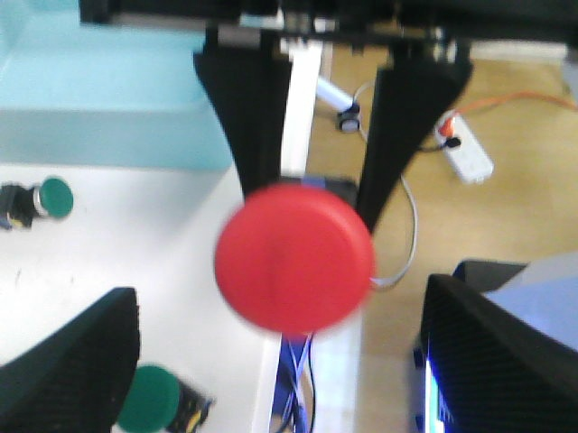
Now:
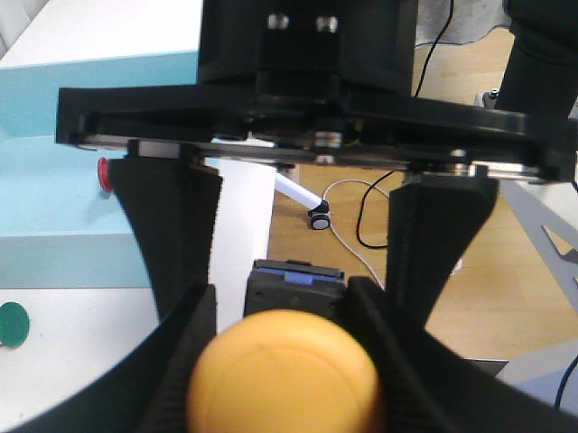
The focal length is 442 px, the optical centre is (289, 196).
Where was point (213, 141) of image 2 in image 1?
moved
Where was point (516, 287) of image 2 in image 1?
[546, 195]
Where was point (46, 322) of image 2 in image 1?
[89, 197]
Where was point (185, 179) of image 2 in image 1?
moved
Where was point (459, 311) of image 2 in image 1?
[484, 216]
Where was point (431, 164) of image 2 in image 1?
moved
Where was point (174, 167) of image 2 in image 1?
moved
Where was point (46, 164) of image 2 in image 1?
[75, 42]
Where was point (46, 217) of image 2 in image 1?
[80, 97]
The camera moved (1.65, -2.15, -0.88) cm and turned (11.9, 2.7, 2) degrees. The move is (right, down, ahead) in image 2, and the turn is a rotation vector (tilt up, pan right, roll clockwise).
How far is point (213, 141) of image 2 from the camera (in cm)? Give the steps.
Match in image 1: it moved, so can't triangulate
Depth by eye ≈ 13.1 cm
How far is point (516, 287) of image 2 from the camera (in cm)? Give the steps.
Match in image 1: (546, 195)
Lens distortion: small
Corrected for the turn = (546, 195) rotated by (-11.9, -2.7, -2) degrees = (525, 278)
Shift in x = 525 − 516 = 9 px, too small to triangulate
Depth by eye ≈ 114.4 cm
